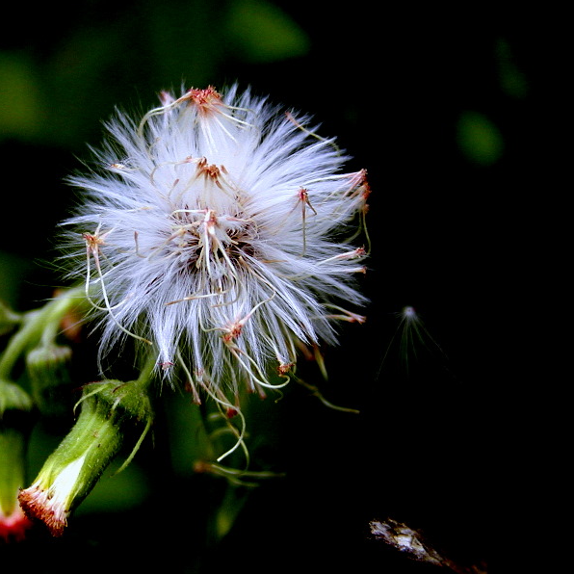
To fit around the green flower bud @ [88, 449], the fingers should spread 0.5 cm.
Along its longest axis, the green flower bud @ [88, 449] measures 1.3 cm.
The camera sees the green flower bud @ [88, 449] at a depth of 7.6 cm.
